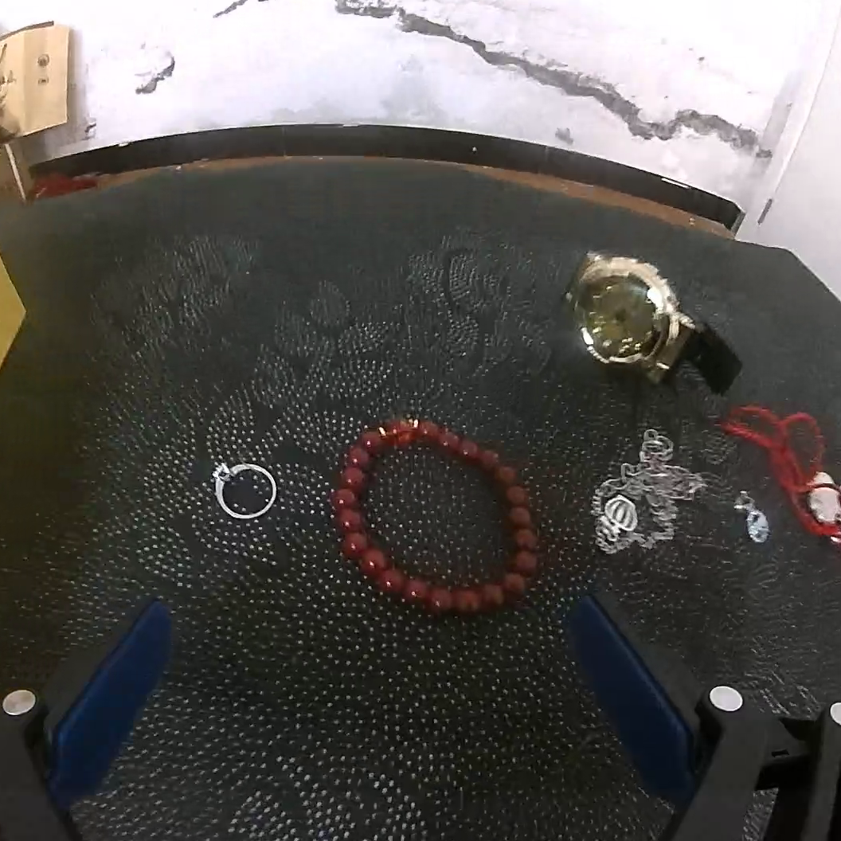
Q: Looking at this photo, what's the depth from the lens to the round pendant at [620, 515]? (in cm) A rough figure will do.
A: about 15 centimetres
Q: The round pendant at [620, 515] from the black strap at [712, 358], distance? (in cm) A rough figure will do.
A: about 10 centimetres
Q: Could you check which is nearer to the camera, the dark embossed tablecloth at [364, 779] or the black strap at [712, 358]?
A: the dark embossed tablecloth
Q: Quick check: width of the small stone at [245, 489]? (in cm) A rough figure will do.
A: about 2 centimetres
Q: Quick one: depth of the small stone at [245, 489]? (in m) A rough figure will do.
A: about 0.16 metres
